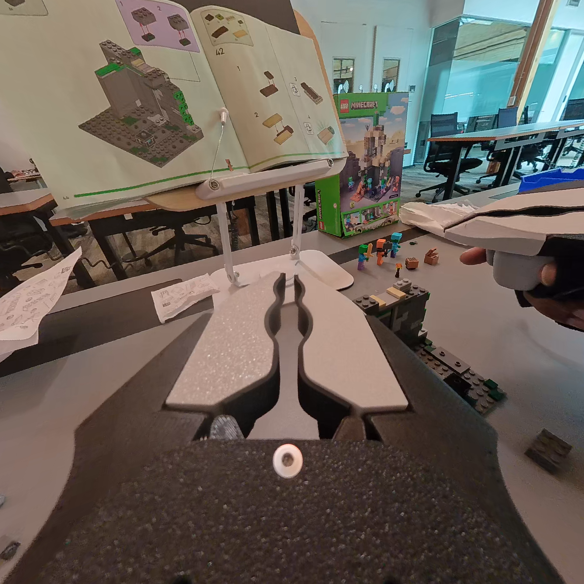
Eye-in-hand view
What's the depth to the point at (126, 66)?
Options: 23 cm | 11 cm | 5 cm
=> 23 cm
Is the point at (382, 215) farther from the camera than the point at (441, 15)?
Options: No | Yes
=> No
The point at (126, 66) and the point at (441, 15): distance?
Options: 702 cm | 309 cm | 1059 cm | 466 cm
=> 702 cm
Let me know the depth of the point at (545, 72).
Options: 426 cm | 637 cm
=> 426 cm
For the point at (453, 183) and the point at (205, 181), how much farther from the camera is the first?
Options: 27 cm | 122 cm | 58 cm | 259 cm
=> 259 cm
If I drew a straight line from the point at (205, 181) to the point at (555, 345), how long would it be?
Options: 41 cm | 20 cm
=> 41 cm
Depth of the point at (555, 345) from the viewer?
Options: 39 cm | 26 cm
=> 26 cm
